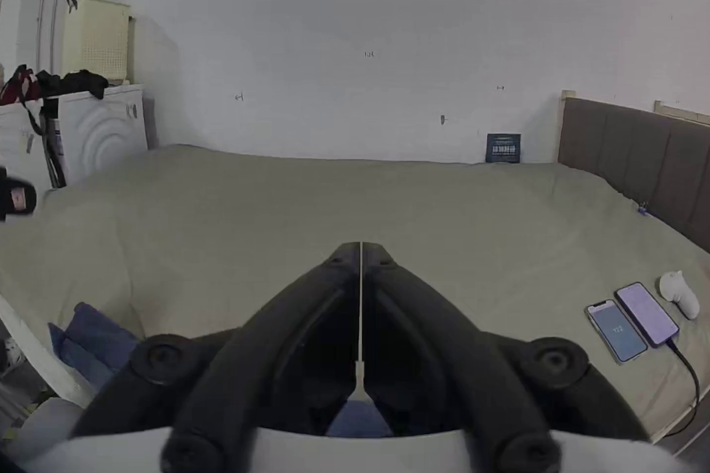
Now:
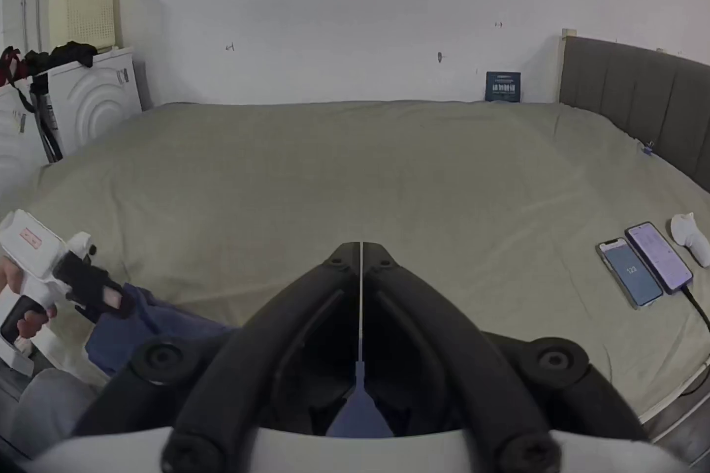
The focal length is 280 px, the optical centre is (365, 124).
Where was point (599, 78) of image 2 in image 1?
[597, 139]
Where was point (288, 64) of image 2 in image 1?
[295, 119]
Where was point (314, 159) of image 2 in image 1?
[319, 219]
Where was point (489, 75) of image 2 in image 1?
[490, 137]
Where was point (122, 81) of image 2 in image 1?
[131, 116]
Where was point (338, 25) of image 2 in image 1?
[345, 84]
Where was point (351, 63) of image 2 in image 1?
[356, 122]
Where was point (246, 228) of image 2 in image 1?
[255, 284]
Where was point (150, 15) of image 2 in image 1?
[164, 55]
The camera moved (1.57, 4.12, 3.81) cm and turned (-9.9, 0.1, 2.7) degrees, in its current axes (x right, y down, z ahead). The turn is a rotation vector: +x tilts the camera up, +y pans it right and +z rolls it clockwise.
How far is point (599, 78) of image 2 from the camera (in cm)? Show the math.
Match in image 1: (597, 139)
Lens distortion: too large to triangulate
Depth ~ 78.1 cm
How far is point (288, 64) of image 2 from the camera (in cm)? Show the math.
Match in image 1: (295, 119)
Lens distortion: small
Corrected for the turn = (295, 119) rotated by (9.9, -0.1, -2.7) degrees = (292, 73)
Shift in y = 73 - 64 = 9 px, too small to triangulate
Depth ~ 122.4 cm
